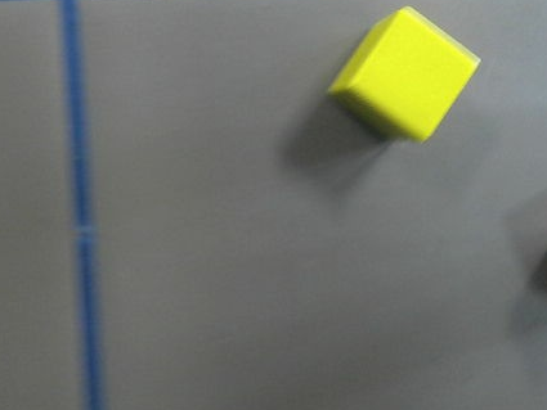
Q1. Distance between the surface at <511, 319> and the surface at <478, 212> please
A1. 71 millimetres

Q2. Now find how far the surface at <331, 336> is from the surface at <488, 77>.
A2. 181 millimetres

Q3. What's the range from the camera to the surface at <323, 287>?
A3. 358 millimetres

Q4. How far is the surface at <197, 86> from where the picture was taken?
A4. 334 millimetres

